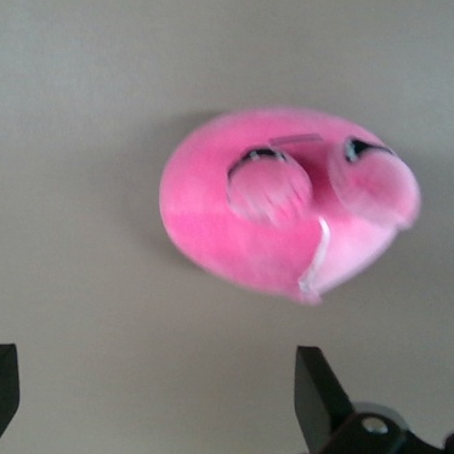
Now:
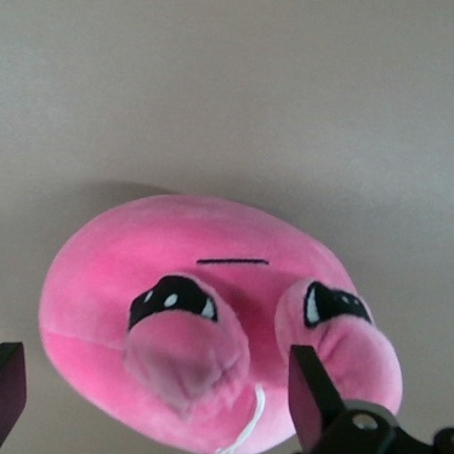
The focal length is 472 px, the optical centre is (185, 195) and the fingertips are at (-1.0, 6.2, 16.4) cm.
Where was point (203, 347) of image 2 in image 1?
[278, 173]
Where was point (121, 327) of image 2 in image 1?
[222, 193]
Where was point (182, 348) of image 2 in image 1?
[265, 175]
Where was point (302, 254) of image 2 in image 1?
[345, 127]
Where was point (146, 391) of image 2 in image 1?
[244, 226]
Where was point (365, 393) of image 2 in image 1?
[392, 200]
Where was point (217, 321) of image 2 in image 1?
[287, 162]
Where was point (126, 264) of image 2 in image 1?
[219, 151]
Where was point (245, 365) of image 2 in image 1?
[308, 188]
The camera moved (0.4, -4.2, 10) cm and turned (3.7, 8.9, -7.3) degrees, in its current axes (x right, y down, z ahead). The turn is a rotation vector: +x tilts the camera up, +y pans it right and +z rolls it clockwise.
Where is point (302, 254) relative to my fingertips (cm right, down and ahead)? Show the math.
Match in image 1: (345, 127)
Lens distortion: small
Without the rotation = (345, 127) rotated by (-3.7, -8.9, 7.3) degrees = (271, 175)
Disparity in y = 175 - 254 = -79 px
Pixels from centre = 175 - 195 = -20 px
Depth = (focal length * move down - pixels from centre * move ahead) / disparity = (472 * (-4.2) - (-20) * 10) / (-79) = (-1982.4 - (-200)) / (-79) = -1782.4 / (-79) = 22.6 cm
Right of the camera = (x - centre x) * depth / focal length = (302 - 185) * 22.6 / 472 = 5.6 cm
Down from the camera = (y - centre y) * depth / focal length = (254 - 195) * 22.6 / 472 = 2.8 cm
From the fingertips = (right, down, depth) - fingertips = (5.6, 2.8, 22.6) - (-1.0, 6.2, 16.4) = (6.6, -3.4, 6.2) cm
Between the fingers? no
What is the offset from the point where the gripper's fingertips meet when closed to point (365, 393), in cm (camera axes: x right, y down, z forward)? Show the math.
Match in image 1: (392, 200)
Lens distortion: small
Without the rotation = (392, 200) rotated by (-3.7, -8.9, 7.3) degrees = (306, 250)
Disparity in y = 250 - 393 = -143 px
Pixels from centre = 250 - 195 = 55 px
Depth = (focal length * move down - pixels from centre * move ahead) / disparity = (472 * (-4.2) - 55 * 10) / (-143) = (-1982.4 - 550) / (-143) = -2532.4 / (-143) = 17.7 cm
Right of the camera = (x - centre x) * depth / focal length = (365 - 185) * 17.7 / 472 = 6.8 cm
Down from the camera = (y - centre y) * depth / focal length = (393 - 195) * 17.7 / 472 = 7.4 cm
From the fingertips = (right, down, depth) - fingertips = (6.8, 7.4, 17.7) - (-1.0, 6.2, 16.4) = (7.8, 1.2, 1.3) cm
Between the fingers? no
